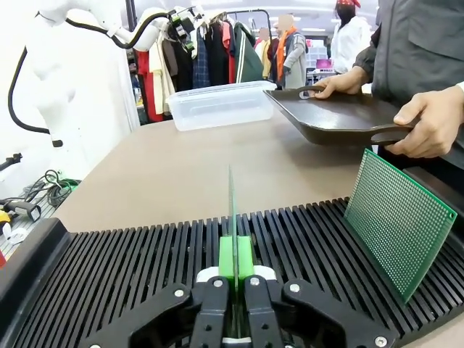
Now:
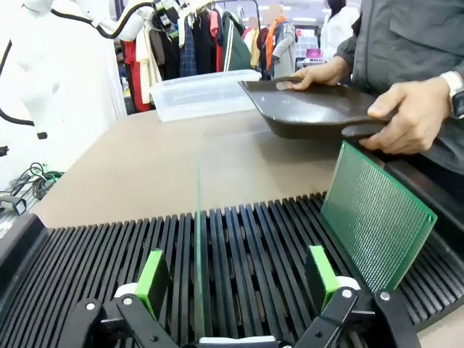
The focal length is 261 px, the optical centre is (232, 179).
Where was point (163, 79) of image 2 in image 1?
[176, 90]
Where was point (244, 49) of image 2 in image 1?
[256, 60]
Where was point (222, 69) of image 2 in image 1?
[234, 81]
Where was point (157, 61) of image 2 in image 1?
[170, 72]
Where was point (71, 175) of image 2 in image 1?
[90, 181]
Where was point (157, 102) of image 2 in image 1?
[174, 112]
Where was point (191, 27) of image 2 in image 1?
[203, 38]
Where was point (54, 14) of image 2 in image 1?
[69, 24]
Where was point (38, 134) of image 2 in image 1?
[54, 142]
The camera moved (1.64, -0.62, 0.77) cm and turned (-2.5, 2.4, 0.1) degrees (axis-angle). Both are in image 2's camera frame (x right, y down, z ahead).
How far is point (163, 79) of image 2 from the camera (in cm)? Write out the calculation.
Match in image 1: (176, 90)
Lens distortion: too large to triangulate
Estimated depth ≈ 183.5 cm
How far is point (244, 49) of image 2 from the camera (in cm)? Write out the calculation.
Match in image 1: (256, 60)
Lens distortion: too large to triangulate
Estimated depth ≈ 172.4 cm
